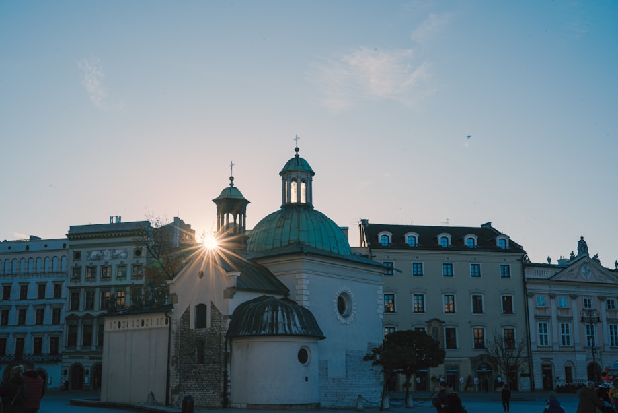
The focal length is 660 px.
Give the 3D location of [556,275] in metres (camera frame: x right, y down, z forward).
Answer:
(23.90, 6.63, 64.06)

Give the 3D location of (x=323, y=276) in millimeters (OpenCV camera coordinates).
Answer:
(828, 3926, 36990)

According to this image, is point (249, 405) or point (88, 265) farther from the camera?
point (88, 265)

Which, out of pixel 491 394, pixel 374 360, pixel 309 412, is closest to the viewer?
pixel 309 412

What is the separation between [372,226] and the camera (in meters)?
63.5

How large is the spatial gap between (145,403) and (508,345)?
37.9 m

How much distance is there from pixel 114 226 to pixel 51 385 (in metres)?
15.9

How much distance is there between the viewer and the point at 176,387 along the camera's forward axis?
34731 mm

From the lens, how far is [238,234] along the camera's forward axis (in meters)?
43.0

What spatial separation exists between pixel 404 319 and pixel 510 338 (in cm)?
1031

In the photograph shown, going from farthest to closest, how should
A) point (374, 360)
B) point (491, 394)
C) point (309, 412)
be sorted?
point (491, 394)
point (374, 360)
point (309, 412)

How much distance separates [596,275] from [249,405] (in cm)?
4722

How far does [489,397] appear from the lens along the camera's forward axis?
50.5 m

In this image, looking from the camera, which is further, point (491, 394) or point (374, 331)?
point (491, 394)

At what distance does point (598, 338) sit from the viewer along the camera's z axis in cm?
6449

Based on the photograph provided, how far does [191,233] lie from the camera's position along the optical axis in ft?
230

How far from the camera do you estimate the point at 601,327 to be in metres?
65.0

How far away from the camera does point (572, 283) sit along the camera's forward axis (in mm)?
64675

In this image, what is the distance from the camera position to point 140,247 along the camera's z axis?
61.1 meters

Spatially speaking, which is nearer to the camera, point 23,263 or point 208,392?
point 208,392

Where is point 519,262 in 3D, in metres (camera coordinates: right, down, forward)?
(20.14, 5.35, 63.42)

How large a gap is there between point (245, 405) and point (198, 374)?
3689mm

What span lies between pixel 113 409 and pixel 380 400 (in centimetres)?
1503
